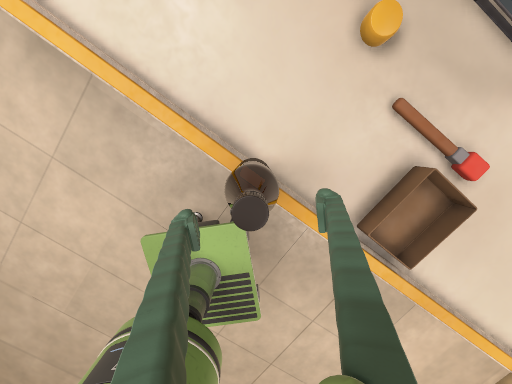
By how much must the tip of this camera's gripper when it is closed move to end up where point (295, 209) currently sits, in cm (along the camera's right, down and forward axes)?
(8.6, 1.1, 18.7)

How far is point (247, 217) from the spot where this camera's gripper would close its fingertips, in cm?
6.4

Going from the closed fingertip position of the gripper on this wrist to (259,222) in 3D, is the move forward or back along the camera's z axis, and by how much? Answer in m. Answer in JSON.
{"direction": "back", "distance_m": 0.063}

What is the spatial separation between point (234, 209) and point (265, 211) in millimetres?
27

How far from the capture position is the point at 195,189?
1400 millimetres

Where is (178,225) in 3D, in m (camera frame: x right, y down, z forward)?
(-0.079, 0.034, 0.195)

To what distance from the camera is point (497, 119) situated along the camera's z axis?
0.435 meters

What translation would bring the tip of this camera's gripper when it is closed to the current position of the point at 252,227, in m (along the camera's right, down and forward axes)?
(-0.004, 0.005, -0.061)

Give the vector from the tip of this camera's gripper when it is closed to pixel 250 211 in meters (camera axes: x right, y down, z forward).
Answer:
(-0.006, -0.010, -0.065)

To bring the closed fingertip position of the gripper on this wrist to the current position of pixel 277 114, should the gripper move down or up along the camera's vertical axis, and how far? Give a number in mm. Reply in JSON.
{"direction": "up", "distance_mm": 203}

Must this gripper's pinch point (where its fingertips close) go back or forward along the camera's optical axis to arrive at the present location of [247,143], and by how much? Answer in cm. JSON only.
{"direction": "forward", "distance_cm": 21.3}

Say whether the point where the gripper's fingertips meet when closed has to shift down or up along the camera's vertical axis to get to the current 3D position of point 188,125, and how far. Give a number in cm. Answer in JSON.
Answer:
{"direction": "up", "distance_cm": 15.9}

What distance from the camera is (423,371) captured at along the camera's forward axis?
1.804 meters

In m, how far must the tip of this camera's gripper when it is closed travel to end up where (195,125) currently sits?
0.276

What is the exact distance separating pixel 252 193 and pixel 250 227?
3.1 cm

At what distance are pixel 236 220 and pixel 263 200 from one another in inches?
1.17

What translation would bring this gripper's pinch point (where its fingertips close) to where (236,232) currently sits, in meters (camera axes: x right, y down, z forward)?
(-0.095, 0.169, 0.689)

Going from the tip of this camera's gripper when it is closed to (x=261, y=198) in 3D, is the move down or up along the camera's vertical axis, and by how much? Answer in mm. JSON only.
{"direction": "up", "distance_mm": 21}

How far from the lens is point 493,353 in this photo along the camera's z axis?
512 mm

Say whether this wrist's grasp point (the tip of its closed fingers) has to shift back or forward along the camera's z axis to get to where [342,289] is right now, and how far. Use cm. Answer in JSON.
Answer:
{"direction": "back", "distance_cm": 15.0}
